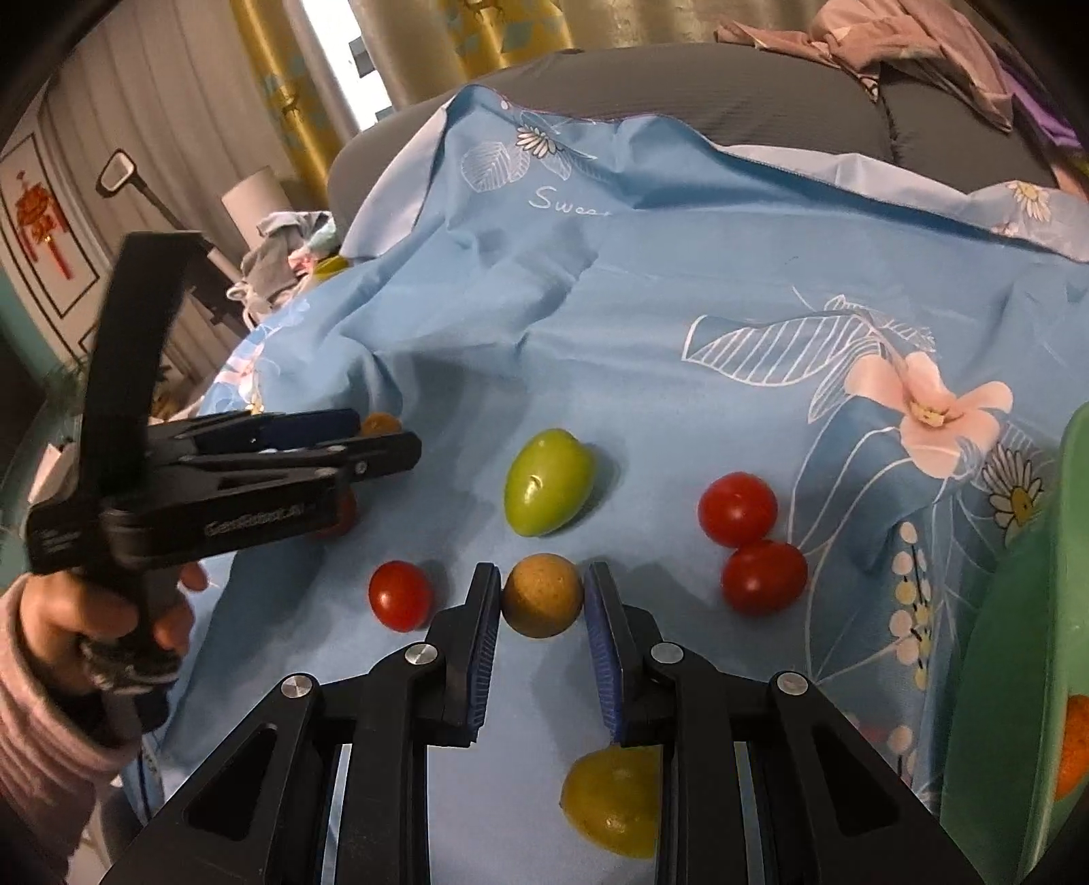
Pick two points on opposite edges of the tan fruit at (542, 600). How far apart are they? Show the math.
Real size: about 2.5 cm
Endpoints: (542, 553), (542, 638)
Size in pixels = 638 - 553 = 85 px
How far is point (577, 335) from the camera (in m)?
0.203
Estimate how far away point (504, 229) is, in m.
0.379
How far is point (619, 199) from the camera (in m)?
0.371
